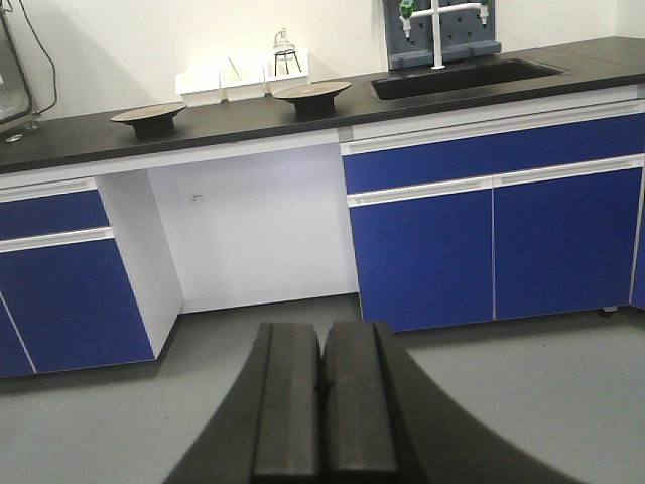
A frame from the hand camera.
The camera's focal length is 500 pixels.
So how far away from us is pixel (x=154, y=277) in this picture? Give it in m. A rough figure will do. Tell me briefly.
Depth: 1.6 m.

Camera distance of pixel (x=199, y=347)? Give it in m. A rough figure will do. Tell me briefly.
Maybe 1.7 m.

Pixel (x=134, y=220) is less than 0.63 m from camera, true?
No.

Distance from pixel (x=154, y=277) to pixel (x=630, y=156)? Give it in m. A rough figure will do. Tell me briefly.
1.4 m or so.

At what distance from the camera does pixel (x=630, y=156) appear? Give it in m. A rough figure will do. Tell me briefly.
Pixel (x=630, y=156) sits about 1.3 m away.

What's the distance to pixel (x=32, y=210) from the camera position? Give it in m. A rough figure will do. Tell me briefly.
Looks like 1.4 m.

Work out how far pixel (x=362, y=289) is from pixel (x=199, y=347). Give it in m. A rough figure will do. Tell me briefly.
I'd say 0.7 m.

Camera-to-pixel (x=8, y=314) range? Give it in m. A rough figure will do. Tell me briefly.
Roughly 1.5 m.

